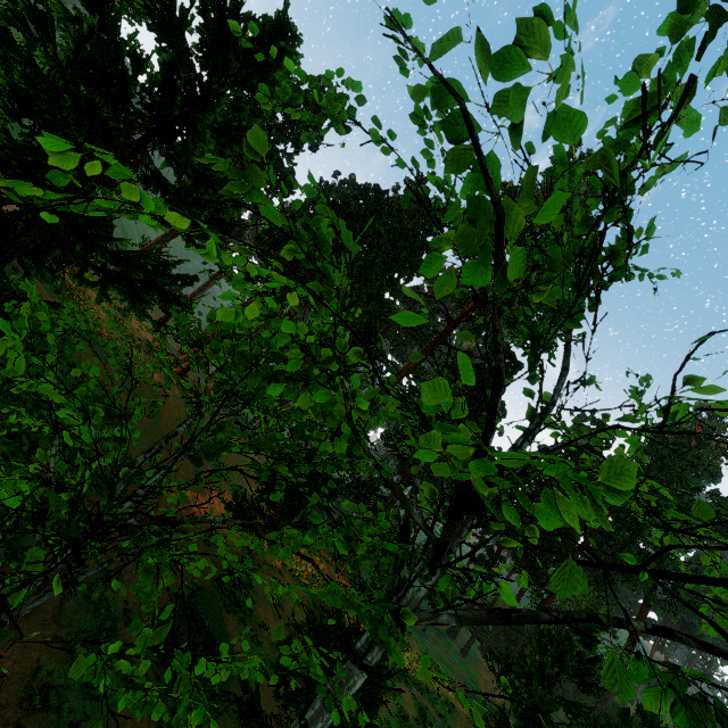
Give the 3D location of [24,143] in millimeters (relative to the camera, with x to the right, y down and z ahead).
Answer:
(-7790, -5050, 8352)

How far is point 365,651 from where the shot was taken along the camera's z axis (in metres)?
4.65

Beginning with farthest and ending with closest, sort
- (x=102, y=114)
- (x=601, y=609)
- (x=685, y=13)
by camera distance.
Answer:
(x=601, y=609) > (x=102, y=114) > (x=685, y=13)

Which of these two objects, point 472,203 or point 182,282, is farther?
point 182,282

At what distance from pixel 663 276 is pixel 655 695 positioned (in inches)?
288

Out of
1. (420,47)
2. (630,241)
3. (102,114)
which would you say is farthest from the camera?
(102,114)

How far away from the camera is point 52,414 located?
4539mm

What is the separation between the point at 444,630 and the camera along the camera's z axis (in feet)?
149

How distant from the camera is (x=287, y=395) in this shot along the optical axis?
5141 mm

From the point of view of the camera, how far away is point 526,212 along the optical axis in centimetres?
462

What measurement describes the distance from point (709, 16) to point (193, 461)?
614 cm

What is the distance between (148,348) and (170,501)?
22.0 metres

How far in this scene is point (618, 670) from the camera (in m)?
3.32

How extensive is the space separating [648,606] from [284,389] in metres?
69.2

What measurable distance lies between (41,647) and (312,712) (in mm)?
6592

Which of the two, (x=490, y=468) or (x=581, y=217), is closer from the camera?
(x=490, y=468)

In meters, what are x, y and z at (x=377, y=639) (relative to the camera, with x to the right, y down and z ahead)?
(0.12, 2.50, 3.30)

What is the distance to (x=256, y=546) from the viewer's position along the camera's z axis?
5.91 m

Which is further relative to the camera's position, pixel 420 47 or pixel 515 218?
pixel 420 47

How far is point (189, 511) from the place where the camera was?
19078 millimetres

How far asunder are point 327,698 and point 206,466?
2522 centimetres

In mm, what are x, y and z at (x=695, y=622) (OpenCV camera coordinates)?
(59040, 46078, 64812)

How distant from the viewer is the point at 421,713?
2108 centimetres
